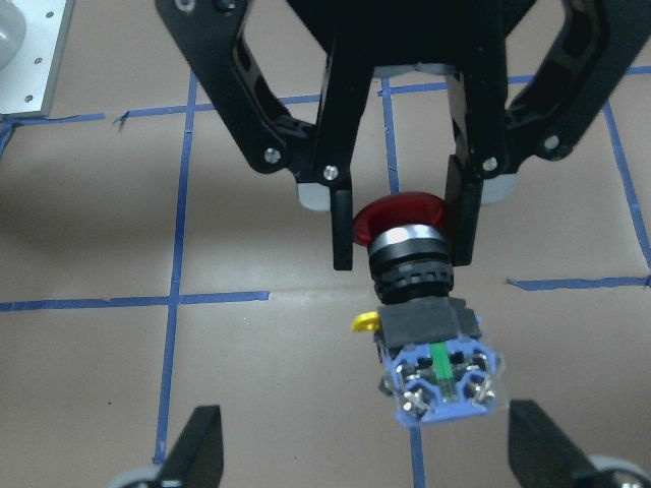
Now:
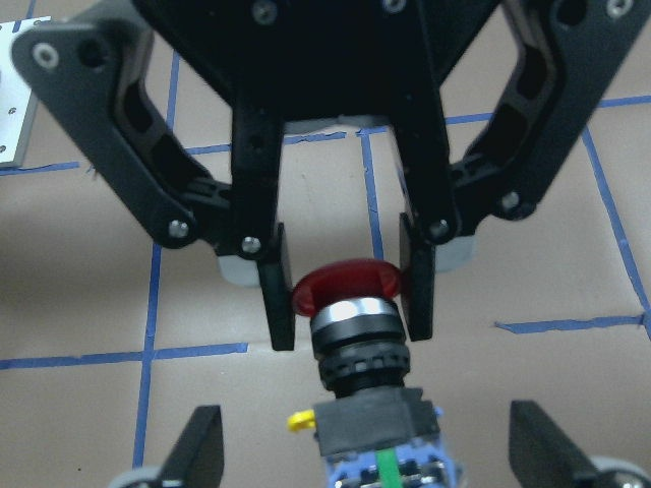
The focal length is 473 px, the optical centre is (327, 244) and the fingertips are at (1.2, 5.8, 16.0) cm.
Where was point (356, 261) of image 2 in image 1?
[409, 195]
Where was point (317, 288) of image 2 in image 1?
[374, 218]
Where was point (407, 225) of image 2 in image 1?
[458, 163]
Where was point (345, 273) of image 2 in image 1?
[399, 205]
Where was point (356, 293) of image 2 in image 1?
[409, 221]
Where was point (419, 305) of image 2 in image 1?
[463, 233]
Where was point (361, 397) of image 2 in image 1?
[417, 303]
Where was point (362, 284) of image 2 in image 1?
[414, 214]
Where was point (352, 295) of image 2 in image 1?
[406, 222]
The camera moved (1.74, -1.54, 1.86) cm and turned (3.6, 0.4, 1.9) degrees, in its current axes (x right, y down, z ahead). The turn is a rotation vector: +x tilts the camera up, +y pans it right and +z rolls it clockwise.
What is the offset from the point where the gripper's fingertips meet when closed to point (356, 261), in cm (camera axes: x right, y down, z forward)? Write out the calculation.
Match in image 1: (409, 195)
Lens distortion: small
Without the rotation = (409, 195) rotated by (-3.6, -0.4, -1.9) degrees = (404, 222)
Disparity in x = 404 − 356 = 48 px
Pixels from centre = 404 − 327 = 77 px
Depth = (focal length × move right − pixels from centre × move ahead) ÷ disparity = (473 × 1.74 − 77 × 1.86) ÷ 48 = (823.02 − 143.22) ÷ 48 = 679.8 ÷ 48 = 14.2 cm
Right of the camera = (x − centre x) × depth ÷ focal length = (356 − 327) × 14.2 ÷ 473 = 0.9 cm
Down from the camera = (y − centre y) × depth ÷ focal length = (261 − 244) × 14.2 ÷ 473 = 0.5 cm
From the fingertips = (right, down, depth) − fingertips = (0.9, 0.5, 14.2) − (1.2, 5.8, 16.0) = (-0.3, -5.3, -1.8) cm
Between the fingers? no
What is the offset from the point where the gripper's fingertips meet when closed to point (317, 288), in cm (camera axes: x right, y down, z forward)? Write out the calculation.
Match in image 1: (374, 218)
Lens distortion: small
Without the rotation = (374, 218) rotated by (-3.6, -0.4, -1.9) degrees = (370, 246)
Disparity in x = 370 − 317 = 53 px
Pixels from centre = 370 − 327 = 43 px
Depth = (focal length × move right − pixels from centre × move ahead) ÷ disparity = (473 × 1.74 − 43 × 1.86) ÷ 53 = (823.02 − 79.98) ÷ 53 = 743.04 ÷ 53 = 14.0 cm
Right of the camera = (x − centre x) × depth ÷ focal length = (317 − 327) × 14.0 ÷ 473 = -0.3 cm
Down from the camera = (y − centre y) × depth ÷ focal length = (288 − 244) × 14.0 ÷ 473 = 1.3 cm
From the fingertips = (right, down, depth) − fingertips = (-0.3, 1.3, 14.0) − (1.2, 5.8, 16.0) = (-1.5, -4.5, -2.0) cm
Between the fingers? no
